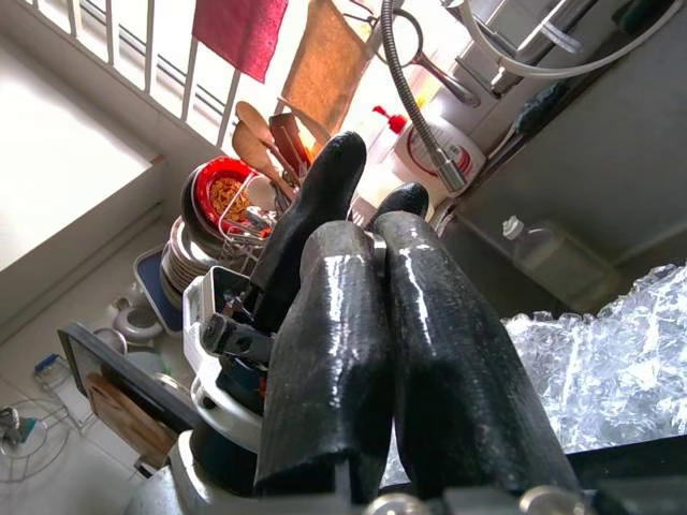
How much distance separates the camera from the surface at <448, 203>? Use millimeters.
Looks like 663 mm.
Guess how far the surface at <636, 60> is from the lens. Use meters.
Approximately 0.430 m.
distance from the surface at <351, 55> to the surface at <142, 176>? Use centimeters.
Somewhere around 58.6 cm.
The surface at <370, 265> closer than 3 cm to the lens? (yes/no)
no
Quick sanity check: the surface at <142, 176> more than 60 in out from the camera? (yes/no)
no
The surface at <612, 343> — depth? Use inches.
I'd estimate 4.7 in.
